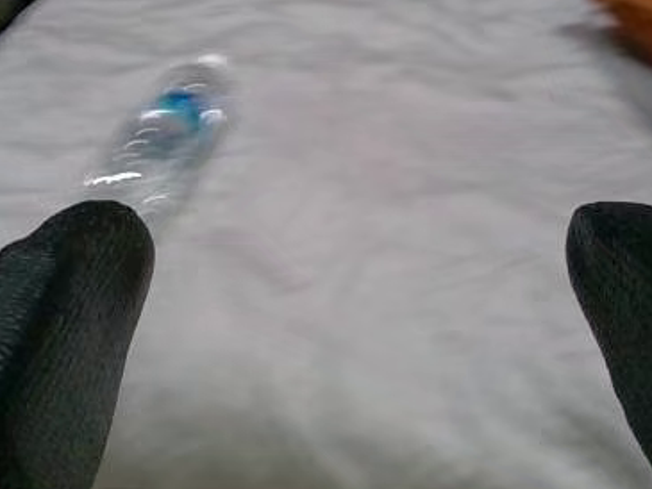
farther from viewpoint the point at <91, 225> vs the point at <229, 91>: the point at <229, 91>
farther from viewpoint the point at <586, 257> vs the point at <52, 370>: the point at <586, 257>
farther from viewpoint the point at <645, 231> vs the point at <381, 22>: the point at <381, 22>
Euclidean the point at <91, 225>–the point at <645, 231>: 7 cm
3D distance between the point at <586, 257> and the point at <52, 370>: 7 cm
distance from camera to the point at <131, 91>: 59 cm
